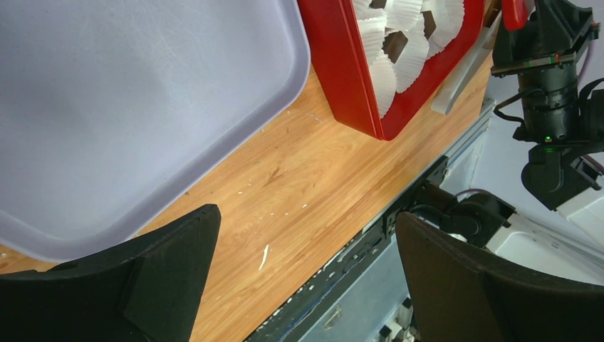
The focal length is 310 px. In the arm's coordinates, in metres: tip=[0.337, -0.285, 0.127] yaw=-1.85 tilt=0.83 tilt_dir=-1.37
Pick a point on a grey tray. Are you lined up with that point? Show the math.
Grey tray: at (143, 82)
Going straight down, the gripper lands at: (199, 141)
Gap right in the picture ≈ -0.028 m
Gap up in the picture ≈ 0.046 m
Picture right, in the arm's axes = (cos(yaw), sin(yaw)) = (cos(-1.85), sin(-1.85)) = (-0.276, -0.961)
Picture up, in the arm's axes = (-sin(yaw), cos(yaw)) = (0.961, -0.276)
Move = gap right × picture right + gap up × picture up = -0.028 × (-0.276, -0.961) + 0.046 × (0.961, -0.276) = (0.052, 0.014) m
Target = tip + move = (0.337, -0.285) + (0.052, 0.014) = (0.389, -0.271) m
Length of the move = √(0.052² + 0.014²) = 0.054 m
Lined up (within 0.02 m)? 0.054 ≥ 0.02, so no
